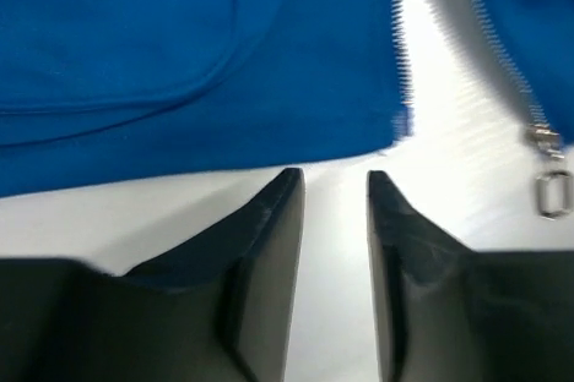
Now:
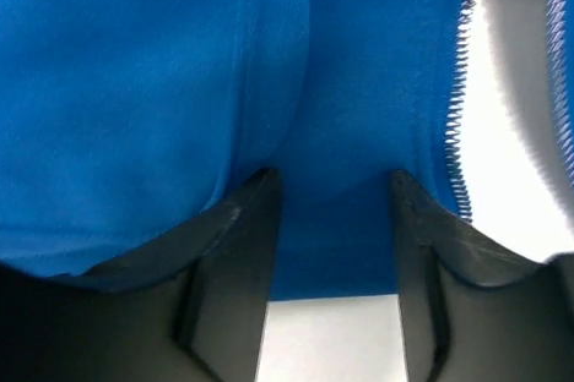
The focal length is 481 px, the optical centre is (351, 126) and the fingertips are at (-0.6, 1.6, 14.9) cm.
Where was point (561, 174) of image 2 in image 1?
[479, 50]
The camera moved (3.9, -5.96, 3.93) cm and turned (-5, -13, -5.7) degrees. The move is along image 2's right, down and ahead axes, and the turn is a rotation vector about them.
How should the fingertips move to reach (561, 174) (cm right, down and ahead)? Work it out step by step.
Match in image 1: (479, 50)
Lens distortion: small
Corrected for the turn = (479, 50) rotated by (5, 13, 5.7) degrees = (620, 17)
Disparity in y = 17 - 174 = -157 px
Pixels from centre = 17 - 126 = -109 px
Depth = (focal length × move down - pixels from centre × move ahead) / disparity = (481 × (-5.96) - (-109) × 3.93) / (-157) = (-2866.76 - (-428.37)) / (-157) = -2438.39 / (-157) = 15.5 cm
Right of the camera = (x - centre x) × depth / focal length = (561 - 351) × 15.5 / 481 = 6.8 cm
Down from the camera = (y - centre y) × depth / focal length = (174 - 126) × 15.5 / 481 = 1.5 cm
Offset = (right, down, depth) - fingertips = (6.8, 1.5, 15.5) - (-0.6, 1.6, 14.9) = (7.4, -0.1, 0.6) cm
Would closing now pinch that exact spot? no
